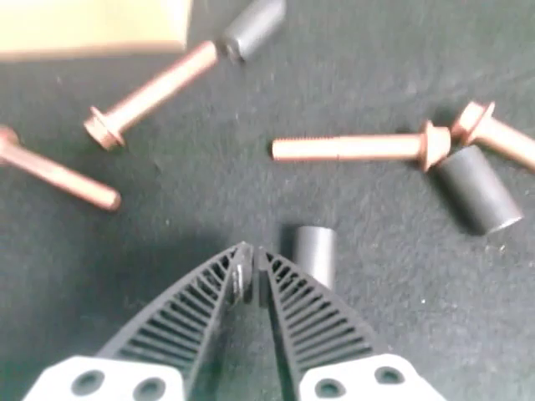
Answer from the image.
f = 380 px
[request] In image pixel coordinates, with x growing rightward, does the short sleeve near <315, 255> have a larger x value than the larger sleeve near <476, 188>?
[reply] no
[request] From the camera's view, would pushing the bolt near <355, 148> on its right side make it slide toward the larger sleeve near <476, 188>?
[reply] no
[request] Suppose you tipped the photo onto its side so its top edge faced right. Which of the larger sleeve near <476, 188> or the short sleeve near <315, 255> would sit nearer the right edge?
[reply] the larger sleeve
